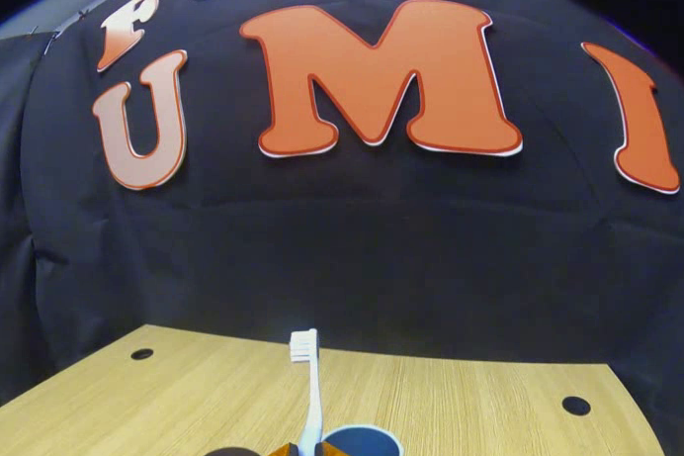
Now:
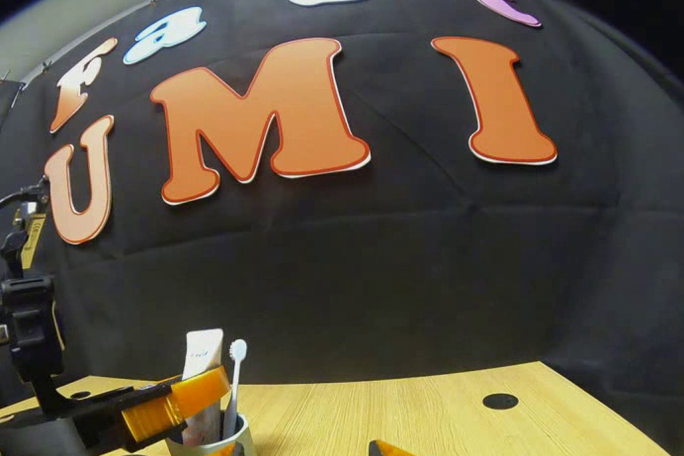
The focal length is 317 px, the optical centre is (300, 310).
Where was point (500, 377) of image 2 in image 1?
[576, 378]
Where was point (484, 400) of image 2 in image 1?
[563, 402]
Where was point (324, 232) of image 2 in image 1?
[456, 215]
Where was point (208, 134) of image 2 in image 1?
[325, 81]
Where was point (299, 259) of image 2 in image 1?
[422, 238]
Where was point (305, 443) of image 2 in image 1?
[412, 435]
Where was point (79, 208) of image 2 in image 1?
[142, 150]
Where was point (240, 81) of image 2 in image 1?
[368, 29]
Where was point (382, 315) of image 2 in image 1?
[490, 305]
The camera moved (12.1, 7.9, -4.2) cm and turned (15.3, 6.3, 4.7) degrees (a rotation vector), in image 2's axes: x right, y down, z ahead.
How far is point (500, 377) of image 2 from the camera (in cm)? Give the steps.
Match in image 1: (576, 378)
Lens distortion: too large to triangulate
Depth by eye ≈ 43.7 cm
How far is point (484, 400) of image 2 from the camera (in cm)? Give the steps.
Match in image 1: (563, 402)
Lens distortion: too large to triangulate
Depth by eye ≈ 38.1 cm
